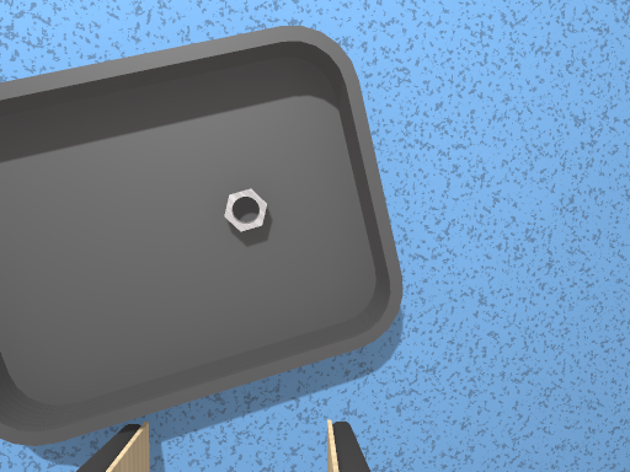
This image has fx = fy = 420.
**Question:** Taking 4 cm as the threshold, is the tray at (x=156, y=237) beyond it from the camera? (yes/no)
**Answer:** Yes.

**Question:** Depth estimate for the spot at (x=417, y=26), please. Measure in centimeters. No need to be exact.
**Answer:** Roughly 11 cm.

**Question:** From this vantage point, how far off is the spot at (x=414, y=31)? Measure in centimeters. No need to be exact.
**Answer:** That's 11 cm.

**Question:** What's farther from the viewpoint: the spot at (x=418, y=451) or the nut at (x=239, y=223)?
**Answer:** The spot at (x=418, y=451) is the more distant one.

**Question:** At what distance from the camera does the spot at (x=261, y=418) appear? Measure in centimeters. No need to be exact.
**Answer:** It's about 12 cm away.

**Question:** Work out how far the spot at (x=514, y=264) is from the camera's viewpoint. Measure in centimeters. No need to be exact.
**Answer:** Somewhere near 13 cm.

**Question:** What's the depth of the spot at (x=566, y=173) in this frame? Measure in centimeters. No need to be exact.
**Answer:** Looks like 13 cm.

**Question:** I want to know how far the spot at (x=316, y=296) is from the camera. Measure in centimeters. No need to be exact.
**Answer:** I'd estimate 12 cm.

